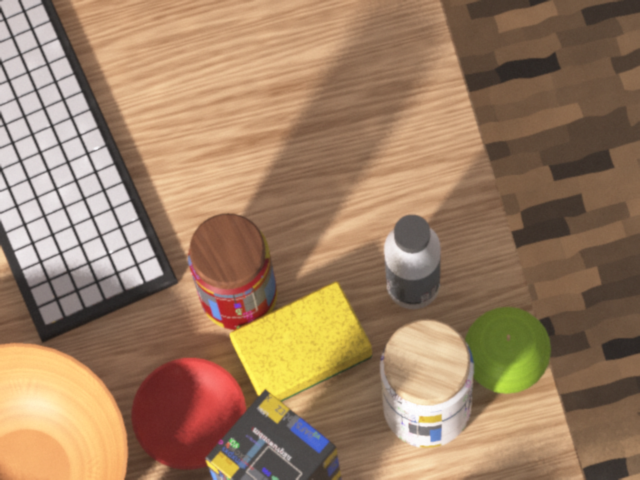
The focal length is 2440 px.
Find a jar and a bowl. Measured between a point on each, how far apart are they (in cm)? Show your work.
Jar: at (232, 270), depth ≈ 200.8 cm
Bowl: at (185, 411), depth ≈ 210.6 cm
Difference in the image plane ≈ 13.1 cm
Depth difference = 210.6 − 200.8 = 9.8 cm
Straight-line distance = √(difference in the image plane² + depth difference²) = √(13.1² + 9.8²) = 16.4 cm
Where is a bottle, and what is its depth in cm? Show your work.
Position in the image: (412, 262)
Edge pixels: (385, 261), (439, 261)
Size in pixels = 439 − 385 = 54 px
Physical size ≈ 4.5 cm
Distance from the camera = focal length × physical size ÷ size in pixels = 2440 × 4.5 ÷ 54 = 203.3 cm
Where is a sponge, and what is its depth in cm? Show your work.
Position in the image: (302, 343)
Edge pixels: (246, 371), (356, 318)
Size in pixels = √((356 − 246)² + (371 − 318)²) = 122 px
Physical size ≈ 10.5 cm
Distance from the camera = focal length × physical size ÷ size in pixels = 2440 × 10.5 ÷ 122 = 210.0 cm
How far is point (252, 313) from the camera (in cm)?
208.8
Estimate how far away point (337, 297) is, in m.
2.10
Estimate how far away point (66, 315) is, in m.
2.12
